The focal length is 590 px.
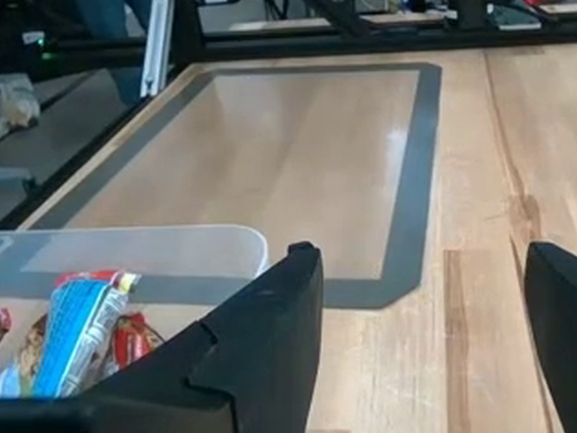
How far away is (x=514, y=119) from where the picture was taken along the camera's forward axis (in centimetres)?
51.6

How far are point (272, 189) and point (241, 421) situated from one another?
41.3cm

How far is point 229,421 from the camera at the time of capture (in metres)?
0.060

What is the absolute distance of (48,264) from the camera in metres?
0.321

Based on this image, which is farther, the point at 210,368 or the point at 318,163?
the point at 318,163

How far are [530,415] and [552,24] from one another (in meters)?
0.577

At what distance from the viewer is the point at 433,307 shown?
33.1cm

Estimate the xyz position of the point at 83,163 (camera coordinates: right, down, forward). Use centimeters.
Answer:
(-18.3, -4.9, 56.9)

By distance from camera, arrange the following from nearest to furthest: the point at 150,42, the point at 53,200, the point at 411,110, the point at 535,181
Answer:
1. the point at 535,181
2. the point at 53,200
3. the point at 411,110
4. the point at 150,42

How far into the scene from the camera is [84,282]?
29.6 centimetres

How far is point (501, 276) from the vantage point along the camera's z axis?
0.343m

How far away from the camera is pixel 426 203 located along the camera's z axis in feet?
1.382

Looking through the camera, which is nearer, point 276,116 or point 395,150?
point 395,150

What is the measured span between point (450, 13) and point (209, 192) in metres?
0.424

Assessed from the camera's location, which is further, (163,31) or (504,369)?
(163,31)

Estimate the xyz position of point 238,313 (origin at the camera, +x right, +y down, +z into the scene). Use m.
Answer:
(-0.006, 0.012, 0.078)

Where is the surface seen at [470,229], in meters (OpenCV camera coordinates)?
(0.122, 0.009, 0.387)

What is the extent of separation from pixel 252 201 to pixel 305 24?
44.2 cm

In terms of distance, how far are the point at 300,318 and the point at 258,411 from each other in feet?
0.062

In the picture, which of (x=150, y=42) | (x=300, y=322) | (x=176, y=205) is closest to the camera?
(x=300, y=322)

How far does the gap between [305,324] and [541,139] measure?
1.465 ft

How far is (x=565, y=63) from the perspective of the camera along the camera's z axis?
0.618 meters

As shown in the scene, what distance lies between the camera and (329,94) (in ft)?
2.079
